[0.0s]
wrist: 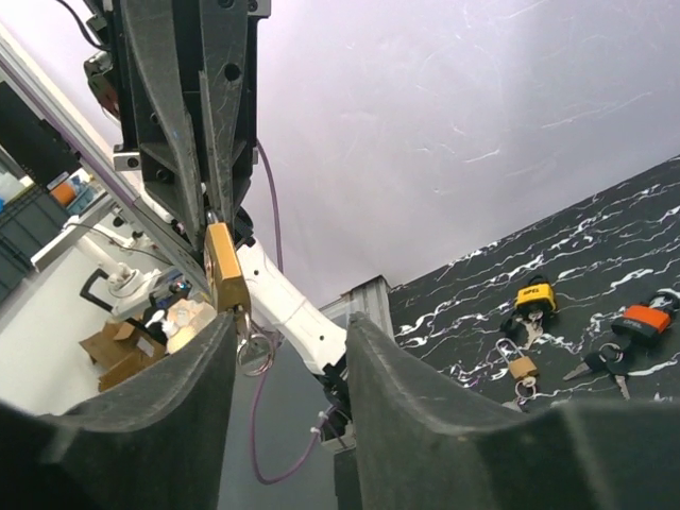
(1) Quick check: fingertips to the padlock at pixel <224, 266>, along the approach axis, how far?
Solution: 0.027 m
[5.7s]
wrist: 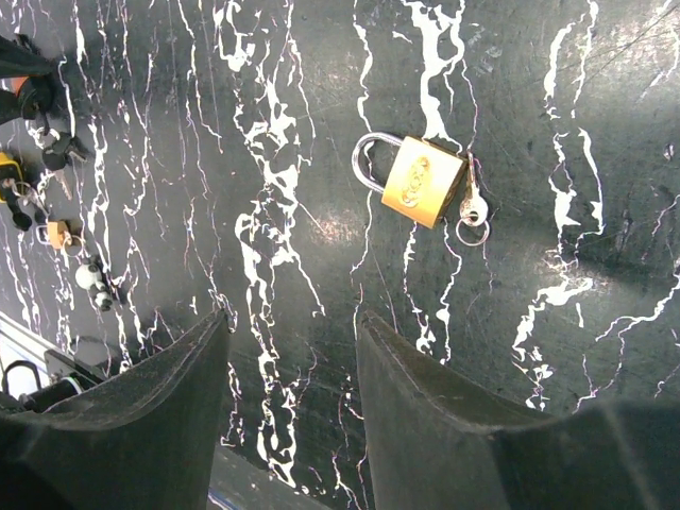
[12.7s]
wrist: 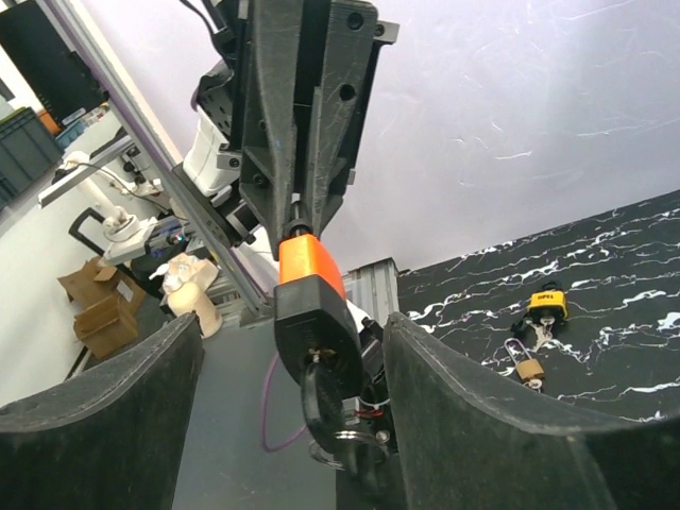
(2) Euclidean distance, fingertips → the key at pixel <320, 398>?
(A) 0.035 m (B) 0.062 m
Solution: A
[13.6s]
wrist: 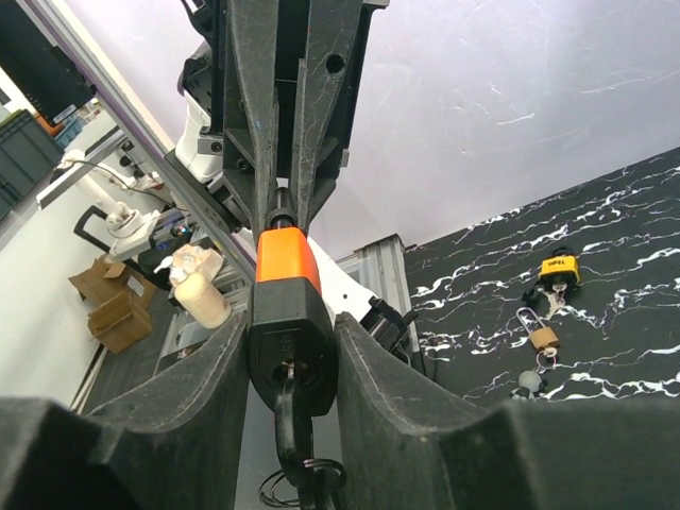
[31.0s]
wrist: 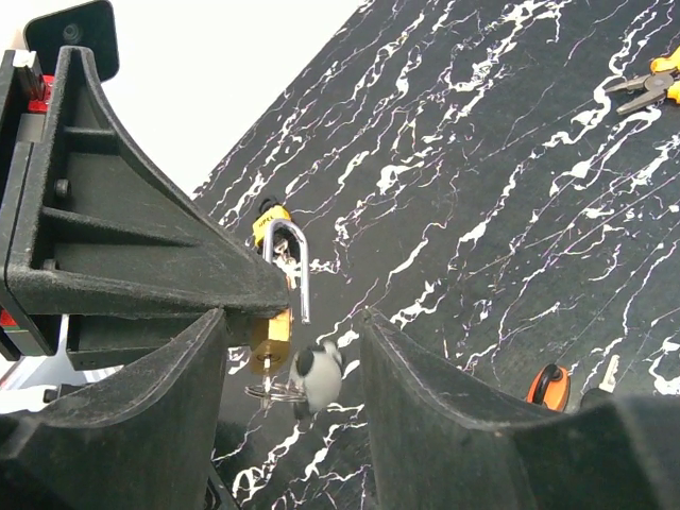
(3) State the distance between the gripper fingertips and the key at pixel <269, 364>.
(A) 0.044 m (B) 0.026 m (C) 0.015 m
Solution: B
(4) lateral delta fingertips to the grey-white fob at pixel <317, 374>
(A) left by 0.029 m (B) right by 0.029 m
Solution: B
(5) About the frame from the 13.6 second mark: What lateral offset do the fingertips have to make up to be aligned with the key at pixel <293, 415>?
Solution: right by 0.006 m
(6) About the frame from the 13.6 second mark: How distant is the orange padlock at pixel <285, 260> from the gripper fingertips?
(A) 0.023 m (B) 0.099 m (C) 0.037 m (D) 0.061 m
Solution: A
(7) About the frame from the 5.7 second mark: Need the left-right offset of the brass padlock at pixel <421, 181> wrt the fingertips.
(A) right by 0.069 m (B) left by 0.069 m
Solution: A
